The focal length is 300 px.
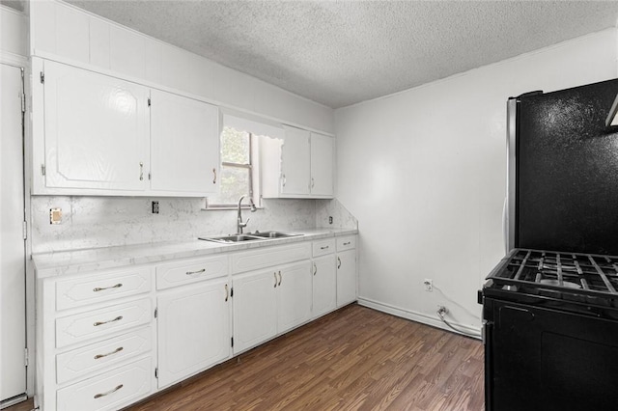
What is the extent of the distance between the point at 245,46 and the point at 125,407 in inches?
102

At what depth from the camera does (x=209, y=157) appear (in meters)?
2.57

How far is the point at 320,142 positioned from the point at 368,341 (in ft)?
7.44

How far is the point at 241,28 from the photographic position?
214 cm

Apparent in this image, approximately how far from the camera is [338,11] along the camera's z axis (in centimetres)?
193

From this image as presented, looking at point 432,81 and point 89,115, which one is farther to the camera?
point 432,81

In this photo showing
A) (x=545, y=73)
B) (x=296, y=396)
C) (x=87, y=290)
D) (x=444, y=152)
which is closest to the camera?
(x=87, y=290)

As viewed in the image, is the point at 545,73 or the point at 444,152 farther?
the point at 444,152

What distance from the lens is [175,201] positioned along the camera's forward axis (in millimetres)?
2646

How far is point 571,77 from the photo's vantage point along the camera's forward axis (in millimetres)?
2307

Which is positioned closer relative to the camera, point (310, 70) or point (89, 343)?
point (89, 343)

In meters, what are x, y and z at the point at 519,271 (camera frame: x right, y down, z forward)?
(0.75, 0.23, 1.08)

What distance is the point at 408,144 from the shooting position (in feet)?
10.7

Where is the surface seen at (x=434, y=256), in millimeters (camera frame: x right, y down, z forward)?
(1266, 513, 3070)

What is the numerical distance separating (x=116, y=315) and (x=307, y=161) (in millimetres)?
2406

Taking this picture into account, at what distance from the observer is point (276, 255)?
271 cm

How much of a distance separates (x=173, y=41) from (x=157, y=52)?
15 centimetres

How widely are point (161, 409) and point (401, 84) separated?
3361 millimetres

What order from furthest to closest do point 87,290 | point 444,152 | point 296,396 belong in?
point 444,152 → point 296,396 → point 87,290

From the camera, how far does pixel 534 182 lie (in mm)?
1567

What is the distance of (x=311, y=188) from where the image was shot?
11.8 feet

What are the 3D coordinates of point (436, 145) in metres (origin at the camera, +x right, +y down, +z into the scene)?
(1.29, -0.61, 3.05)

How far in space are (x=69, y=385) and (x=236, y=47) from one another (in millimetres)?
2440
